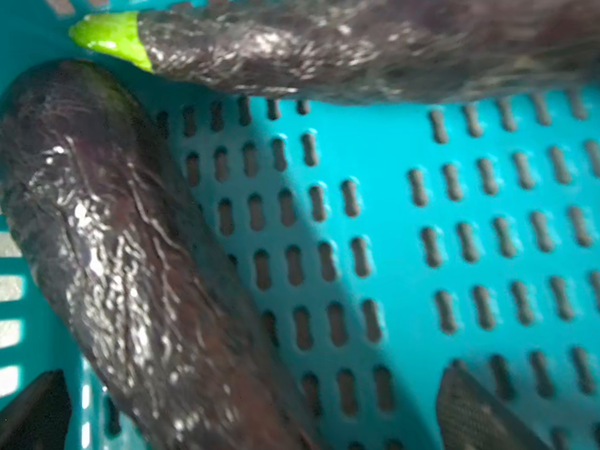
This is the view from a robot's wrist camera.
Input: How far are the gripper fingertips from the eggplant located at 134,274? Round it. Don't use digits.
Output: four centimetres
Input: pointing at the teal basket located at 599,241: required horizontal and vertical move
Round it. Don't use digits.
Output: right by nine centimetres, then up by three centimetres
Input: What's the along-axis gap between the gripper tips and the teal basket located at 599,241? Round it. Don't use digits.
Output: two centimetres
